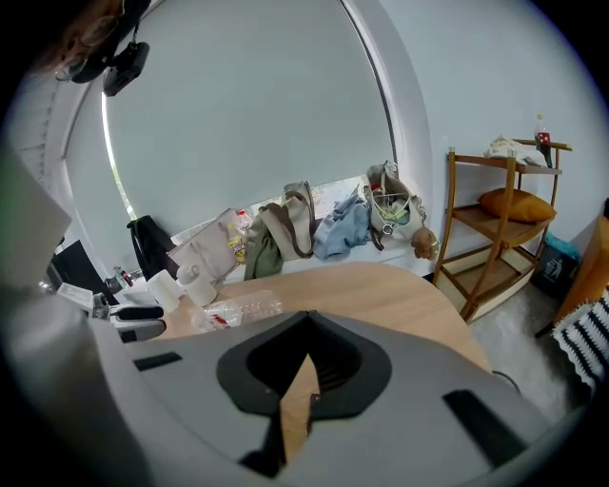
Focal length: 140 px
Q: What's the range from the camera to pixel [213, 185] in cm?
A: about 61.5 cm
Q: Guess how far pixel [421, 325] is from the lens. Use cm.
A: about 18.1 cm
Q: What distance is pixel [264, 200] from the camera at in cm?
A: about 66.0 cm
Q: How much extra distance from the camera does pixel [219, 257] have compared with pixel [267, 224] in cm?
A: about 8.4 cm
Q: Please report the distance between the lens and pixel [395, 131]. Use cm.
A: about 50.4 cm
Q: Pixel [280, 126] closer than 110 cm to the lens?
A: yes
